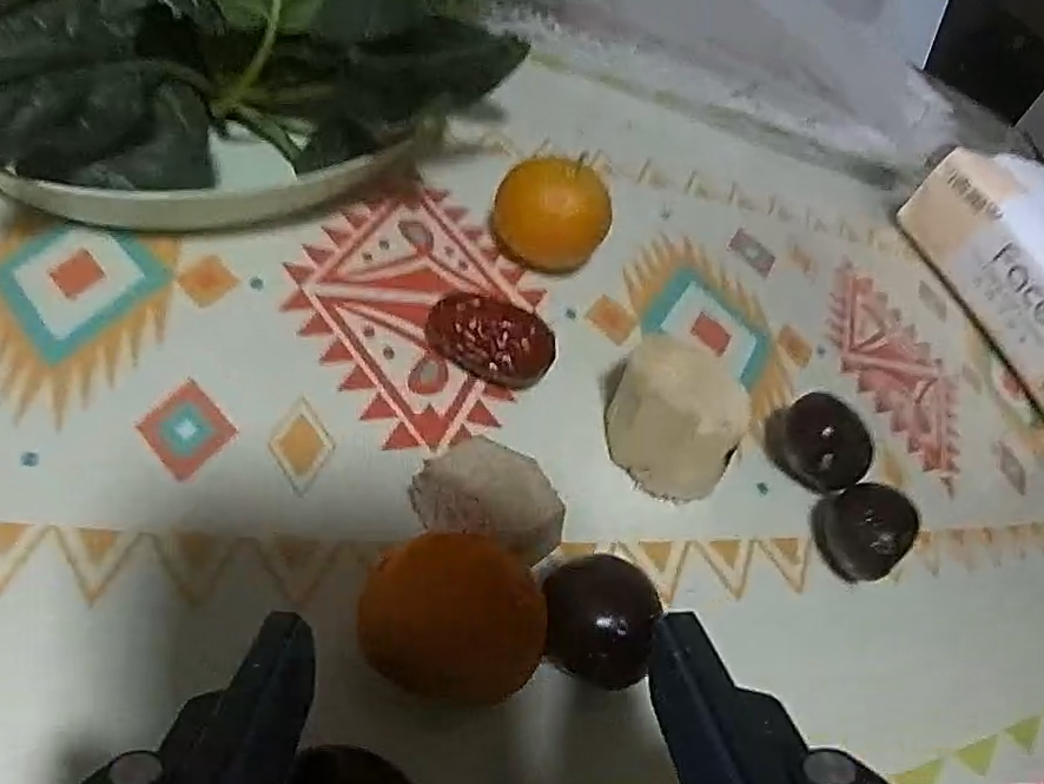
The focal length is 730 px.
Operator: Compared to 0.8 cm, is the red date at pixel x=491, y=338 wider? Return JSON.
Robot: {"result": true}
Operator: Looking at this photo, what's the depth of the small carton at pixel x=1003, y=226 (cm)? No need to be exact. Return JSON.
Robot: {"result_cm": 26}
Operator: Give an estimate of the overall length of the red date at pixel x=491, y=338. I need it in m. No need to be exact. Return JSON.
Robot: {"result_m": 0.03}
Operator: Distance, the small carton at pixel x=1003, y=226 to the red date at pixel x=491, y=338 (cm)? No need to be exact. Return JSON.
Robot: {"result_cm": 26}
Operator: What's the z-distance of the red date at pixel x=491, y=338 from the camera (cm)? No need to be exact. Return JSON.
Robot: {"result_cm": 17}
